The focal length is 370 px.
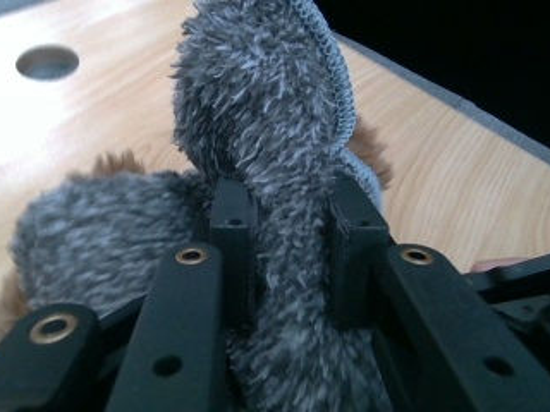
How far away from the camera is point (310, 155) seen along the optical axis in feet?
0.329

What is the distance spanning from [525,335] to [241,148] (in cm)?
7.4

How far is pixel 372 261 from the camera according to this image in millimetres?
86

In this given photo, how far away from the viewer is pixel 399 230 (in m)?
0.278

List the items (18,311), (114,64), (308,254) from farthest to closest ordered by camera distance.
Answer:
(114,64) → (18,311) → (308,254)

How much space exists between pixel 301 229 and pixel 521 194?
0.305 m

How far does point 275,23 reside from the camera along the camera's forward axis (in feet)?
0.348

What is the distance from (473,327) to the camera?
5.8cm

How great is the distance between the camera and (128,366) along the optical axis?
0.163 feet

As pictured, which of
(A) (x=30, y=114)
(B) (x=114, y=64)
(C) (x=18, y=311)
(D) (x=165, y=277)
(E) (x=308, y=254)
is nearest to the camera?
(D) (x=165, y=277)

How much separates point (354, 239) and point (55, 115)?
0.285 metres

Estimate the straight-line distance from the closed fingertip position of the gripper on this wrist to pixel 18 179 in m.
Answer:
0.222

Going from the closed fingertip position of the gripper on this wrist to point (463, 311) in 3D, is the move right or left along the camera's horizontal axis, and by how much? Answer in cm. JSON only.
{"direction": "right", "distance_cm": 3.0}

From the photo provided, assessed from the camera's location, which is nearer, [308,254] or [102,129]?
[308,254]

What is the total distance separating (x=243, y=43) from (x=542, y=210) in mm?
318

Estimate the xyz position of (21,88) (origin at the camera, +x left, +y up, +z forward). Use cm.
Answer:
(20.6, 9.6, 29.2)

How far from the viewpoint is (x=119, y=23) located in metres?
0.366

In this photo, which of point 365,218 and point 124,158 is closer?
point 365,218

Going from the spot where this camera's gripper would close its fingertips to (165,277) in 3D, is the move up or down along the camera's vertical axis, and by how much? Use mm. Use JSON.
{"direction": "down", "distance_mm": 18}

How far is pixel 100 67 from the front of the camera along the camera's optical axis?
323mm

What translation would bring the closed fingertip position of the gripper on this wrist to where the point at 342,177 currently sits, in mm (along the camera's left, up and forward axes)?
(-19, 4, 2)

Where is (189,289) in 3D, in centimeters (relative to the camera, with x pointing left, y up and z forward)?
(1.5, -1.5, 6.6)

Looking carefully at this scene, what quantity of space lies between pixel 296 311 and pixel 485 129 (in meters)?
0.357

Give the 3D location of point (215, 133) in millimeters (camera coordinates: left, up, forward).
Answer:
(17, 21, 108)

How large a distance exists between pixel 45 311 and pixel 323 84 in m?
0.090

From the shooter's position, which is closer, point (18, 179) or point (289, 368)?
point (289, 368)

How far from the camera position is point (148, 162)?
0.273 metres
